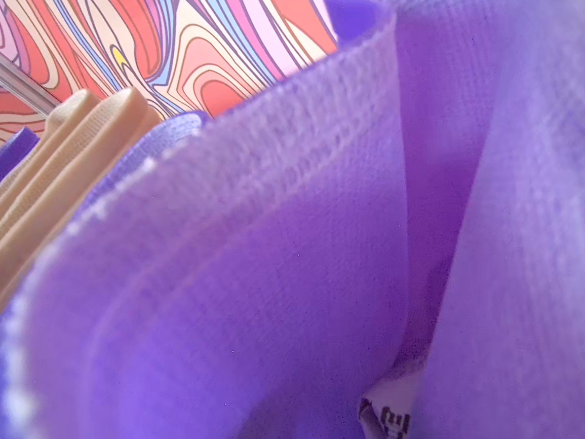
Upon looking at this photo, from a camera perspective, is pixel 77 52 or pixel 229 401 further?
pixel 77 52

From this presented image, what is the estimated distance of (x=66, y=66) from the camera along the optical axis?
0.656 meters

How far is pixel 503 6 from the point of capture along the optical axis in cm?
6.2

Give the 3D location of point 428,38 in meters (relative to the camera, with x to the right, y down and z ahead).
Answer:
(0.029, -0.036, 0.071)

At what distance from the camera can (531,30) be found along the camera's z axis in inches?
2.25

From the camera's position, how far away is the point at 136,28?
500 millimetres

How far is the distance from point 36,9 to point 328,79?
2.255 feet

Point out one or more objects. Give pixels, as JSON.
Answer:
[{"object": "purple boot", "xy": [281, 290]}]

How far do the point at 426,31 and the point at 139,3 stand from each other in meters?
0.499

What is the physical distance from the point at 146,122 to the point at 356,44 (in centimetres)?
15.9

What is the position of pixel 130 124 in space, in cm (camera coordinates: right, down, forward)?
(-8.1, -4.5, 18.4)

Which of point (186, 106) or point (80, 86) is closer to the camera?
point (186, 106)

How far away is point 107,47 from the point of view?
22.17 inches

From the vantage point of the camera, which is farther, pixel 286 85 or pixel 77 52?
pixel 77 52

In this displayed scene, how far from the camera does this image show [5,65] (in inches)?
28.03

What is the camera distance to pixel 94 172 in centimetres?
17.8

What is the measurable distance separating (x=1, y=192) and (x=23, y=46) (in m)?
0.555

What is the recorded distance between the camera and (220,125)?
5.4 cm
